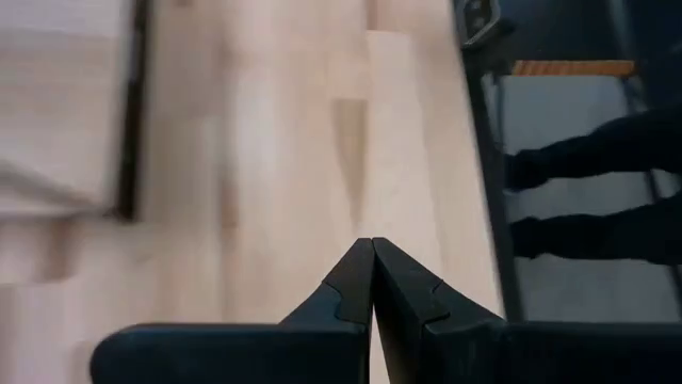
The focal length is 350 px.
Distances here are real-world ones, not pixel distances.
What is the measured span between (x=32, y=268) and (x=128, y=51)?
0.491 ft

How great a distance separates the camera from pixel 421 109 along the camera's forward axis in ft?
1.028

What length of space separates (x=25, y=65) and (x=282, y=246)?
7.45 inches

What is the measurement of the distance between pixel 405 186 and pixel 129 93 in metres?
0.225

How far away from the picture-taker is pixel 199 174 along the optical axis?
25.3 centimetres

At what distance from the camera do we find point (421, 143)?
306 mm

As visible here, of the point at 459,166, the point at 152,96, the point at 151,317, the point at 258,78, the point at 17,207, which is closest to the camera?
the point at 17,207

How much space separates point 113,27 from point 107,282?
0.163m

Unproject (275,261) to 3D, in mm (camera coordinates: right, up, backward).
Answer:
(-50, -49, -255)

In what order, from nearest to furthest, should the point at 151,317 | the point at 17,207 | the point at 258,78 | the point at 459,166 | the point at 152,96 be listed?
the point at 17,207 → the point at 151,317 → the point at 152,96 → the point at 258,78 → the point at 459,166

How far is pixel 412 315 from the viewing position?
0.208 ft

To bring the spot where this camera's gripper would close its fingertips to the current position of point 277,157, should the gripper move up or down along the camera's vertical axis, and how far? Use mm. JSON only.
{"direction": "up", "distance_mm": 48}

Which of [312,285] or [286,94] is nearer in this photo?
[312,285]

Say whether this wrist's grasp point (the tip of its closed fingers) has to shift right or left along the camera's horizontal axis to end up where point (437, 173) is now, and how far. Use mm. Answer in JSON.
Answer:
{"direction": "right", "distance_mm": 73}

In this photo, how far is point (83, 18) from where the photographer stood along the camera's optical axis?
210mm

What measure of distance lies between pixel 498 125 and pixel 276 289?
244mm

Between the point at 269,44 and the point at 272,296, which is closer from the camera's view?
the point at 272,296

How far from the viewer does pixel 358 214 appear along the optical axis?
0.279 m

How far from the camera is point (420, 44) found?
32.7cm

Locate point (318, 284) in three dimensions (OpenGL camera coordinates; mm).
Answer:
(-19, -67, -260)

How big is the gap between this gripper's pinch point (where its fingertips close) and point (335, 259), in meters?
0.161

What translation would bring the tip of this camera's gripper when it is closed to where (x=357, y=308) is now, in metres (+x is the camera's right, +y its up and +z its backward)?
(-0.008, -0.002, 0.047)

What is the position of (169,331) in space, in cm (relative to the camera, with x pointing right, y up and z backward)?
(-1.7, -1.4, -3.5)

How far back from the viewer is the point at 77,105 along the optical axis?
200mm

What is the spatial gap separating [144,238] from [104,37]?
130mm

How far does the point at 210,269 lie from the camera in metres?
0.243

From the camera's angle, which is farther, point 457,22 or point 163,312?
point 457,22
